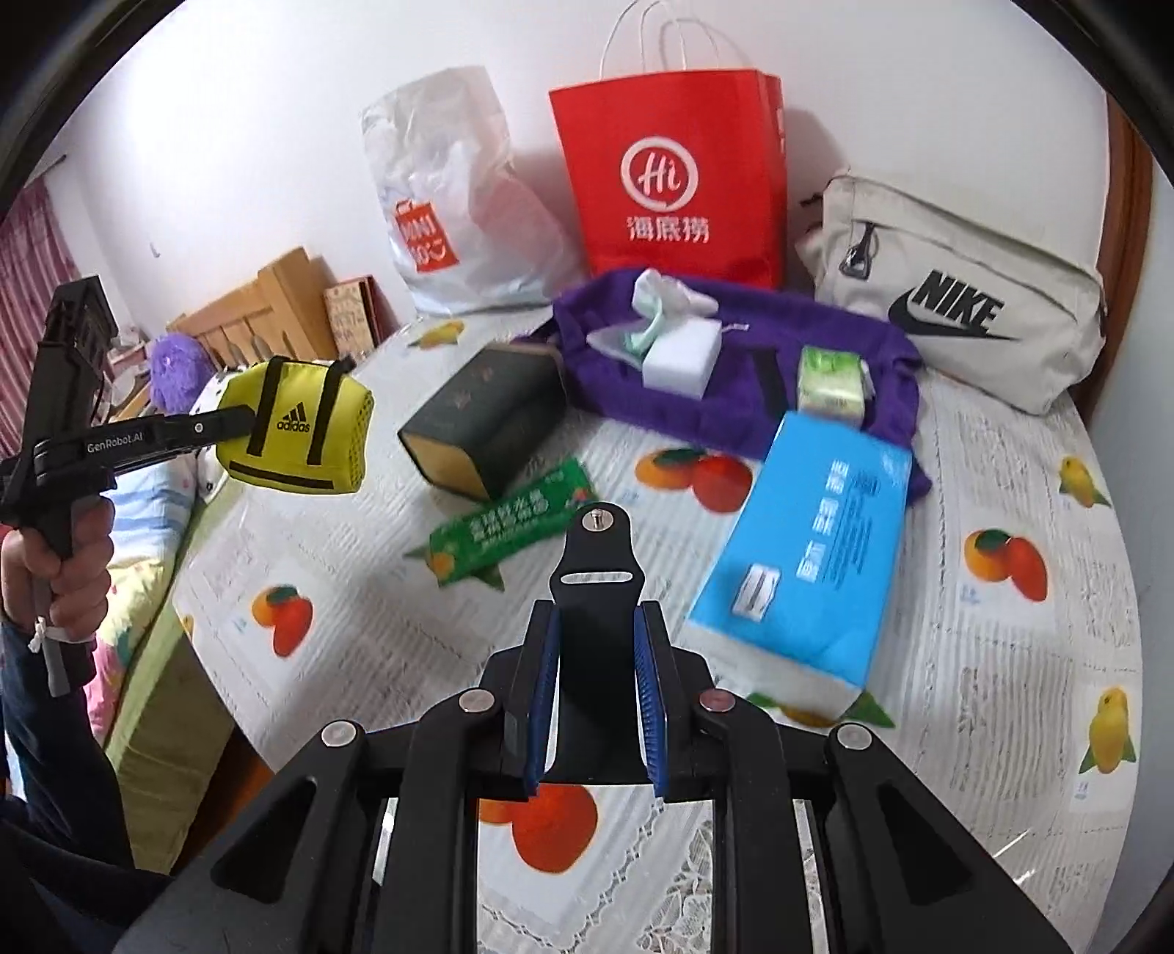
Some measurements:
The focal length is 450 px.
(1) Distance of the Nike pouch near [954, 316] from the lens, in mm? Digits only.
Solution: 299
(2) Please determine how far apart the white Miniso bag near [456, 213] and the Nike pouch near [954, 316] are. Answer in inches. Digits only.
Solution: 20.7
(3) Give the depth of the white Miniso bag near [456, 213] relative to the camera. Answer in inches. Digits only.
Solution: 16.2
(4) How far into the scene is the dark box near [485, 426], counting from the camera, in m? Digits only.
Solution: 0.297
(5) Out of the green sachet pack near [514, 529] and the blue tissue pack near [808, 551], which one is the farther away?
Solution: green sachet pack
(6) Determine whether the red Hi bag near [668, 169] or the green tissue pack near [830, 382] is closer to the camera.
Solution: green tissue pack
